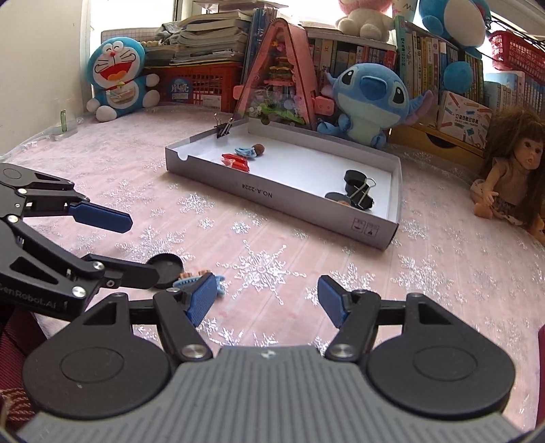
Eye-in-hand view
Q1. depth check: the Doraemon plush near x=118, y=80 vs the binder clip near x=223, y=128, which is farther
A1. the Doraemon plush

Q2. Can you tell me whether the spot at x=356, y=195 or the spot at x=400, y=283 is closer to the camera?
A2. the spot at x=400, y=283

Q3. depth from camera for the spot at x=206, y=64
A3. 55.9 cm

